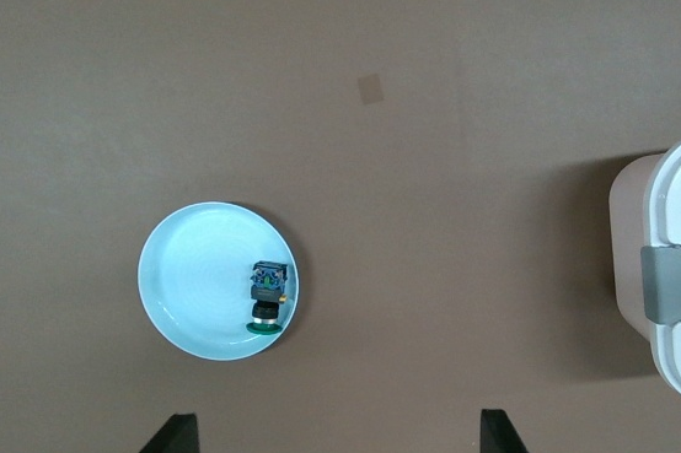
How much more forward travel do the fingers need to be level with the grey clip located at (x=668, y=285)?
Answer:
217 mm
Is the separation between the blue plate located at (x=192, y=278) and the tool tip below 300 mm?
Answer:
No
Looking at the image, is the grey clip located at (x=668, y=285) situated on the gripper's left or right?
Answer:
Right
